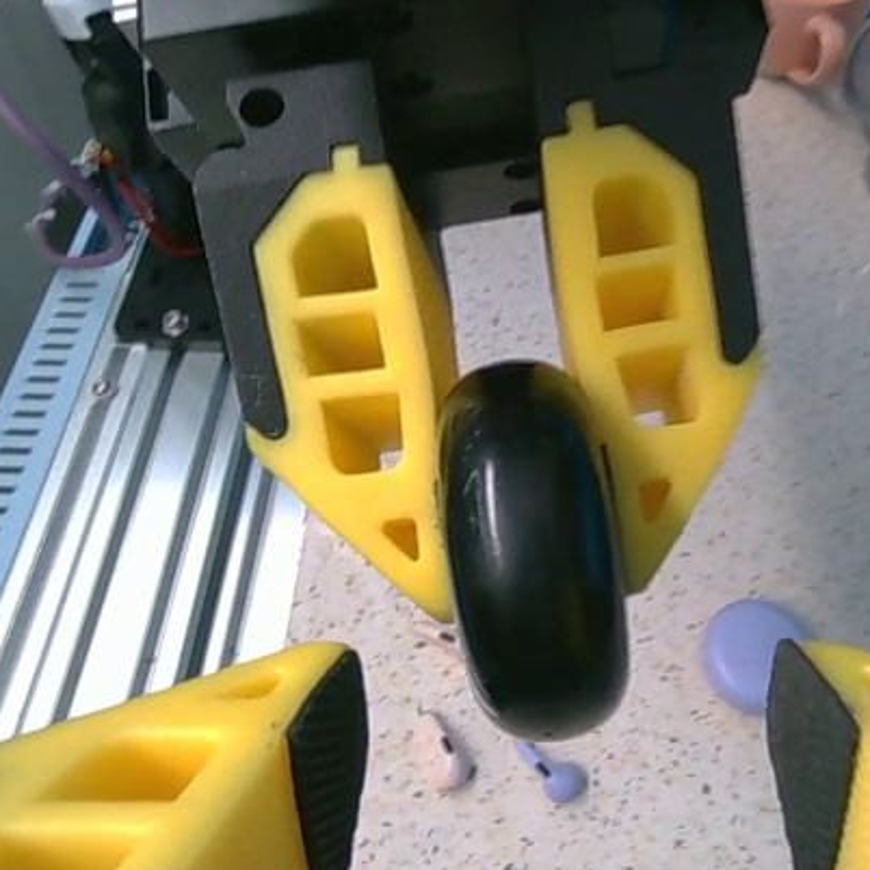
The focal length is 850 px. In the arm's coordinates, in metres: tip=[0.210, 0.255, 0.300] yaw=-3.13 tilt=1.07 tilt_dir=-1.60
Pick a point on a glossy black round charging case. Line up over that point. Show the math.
Glossy black round charging case: at (535, 578)
Going straight down, the gripper lands at: (567, 684)
Error right in the picture ≈ -0.004 m
Error up in the picture ≈ 0.009 m
Picture right, in the arm's axes = (cos(yaw), sin(yaw)) = (cos(-3.13), sin(-3.13)) = (-1.000, -0.012)
Picture up, in the arm's axes = (-sin(yaw), cos(yaw)) = (0.012, -1.000)
Move = error right · picture right + error up · picture up = -0.004 · (-1.000, -0.012) + 0.009 · (0.012, -1.000) = (0.004, -0.009) m
New position = tip + move = (0.210, 0.255) + (0.004, -0.009) = (0.214, 0.246) m
Length of the move = √(0.004² + (-0.009)²) = 0.010 m
Lined up before moving (within 0.02 m)? 0.010 < 0.02, so yes
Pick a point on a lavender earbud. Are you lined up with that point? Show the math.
Lavender earbud: at (555, 778)
Going straight down, the gripper lands at: (567, 684)
Error right in the picture ≈ 0.014 m
Error up in the picture ≈ 0.037 m (measured in the arm's xy plane; from this camera angle, the point appears below the landing spot)
Picture right, in the arm's axes = (cos(yaw), sin(yaw)) = (cos(-3.13), sin(-3.13)) = (-1.000, -0.012)
Picture up, in the arm's axes = (-sin(yaw), cos(yaw)) = (0.012, -1.000)
Move = error right · picture right + error up · picture up = 0.014 · (-1.000, -0.012) + 0.037 · (0.012, -1.000) = (-0.014, -0.037) m
New position = tip + move = (0.210, 0.255) + (-0.014, -0.037) = (0.196, 0.218) m
Length of the move = √((-0.014)² + (-0.037)²) = 0.040 m
Lined up (within 0.02 m)? 0.040 ≥ 0.02, so no
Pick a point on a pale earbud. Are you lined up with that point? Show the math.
Pale earbud: at (440, 754)
Going straight down, the gripper lands at: (567, 684)
Error right in the picture ≈ -0.033 m
Error up in the picture ≈ 0.046 m (measured in the arm's xy plane; from this camera angle, the point appears below the landing spot)
Picture right, in the arm's axes = (cos(yaw), sin(yaw)) = (cos(-3.13), sin(-3.13)) = (-1.000, -0.012)
Picture up, in the arm's axes = (-sin(yaw), cos(yaw)) = (0.012, -1.000)
Move = error right · picture right + error up · picture up = -0.033 · (-1.000, -0.012) + 0.046 · (0.012, -1.000) = (0.034, -0.046) m
New position = tip + move = (0.210, 0.255) + (0.034, -0.046) = (0.244, 0.209) m
Length of the move = √(0.034² + (-0.046)²) = 0.057 m
Lined up (within 0.02 m)? 0.057 ≥ 0.02, so no
